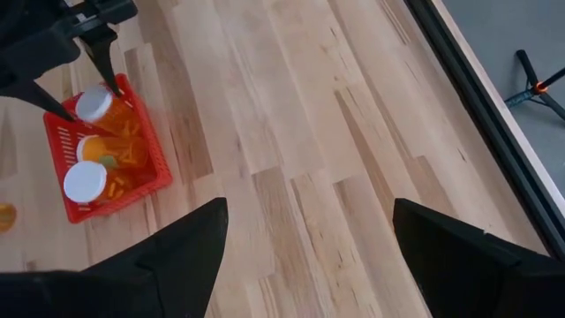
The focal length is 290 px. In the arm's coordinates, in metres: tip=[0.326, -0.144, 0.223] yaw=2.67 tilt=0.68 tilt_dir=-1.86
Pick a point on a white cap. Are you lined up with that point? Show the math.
White cap: at (85, 177)
Where the gripper would land if lowered straight down: (325, 237)
Gap right in the picture ≈ -0.254 m
Gap up in the picture ≈ 0.059 m
Picture right, in the arm's axes = (cos(yaw), sin(yaw)) = (cos(2.67), sin(2.67)) = (-0.891, 0.454)
Picture up, in the arm's axes = (-sin(yaw), cos(yaw)) = (-0.454, -0.891)
Move = gap right · picture right + gap up · picture up = -0.254 · (-0.891, 0.454) + 0.059 · (-0.454, -0.891) = (0.200, -0.168) m
Target = tip + move = (0.326, -0.144) + (0.200, -0.168) = (0.526, -0.312) m
Distance to move = √(0.200² + (-0.168)²) = 0.261 m
Lined up (within 0.02 m)? 0.261 ≥ 0.02, so no
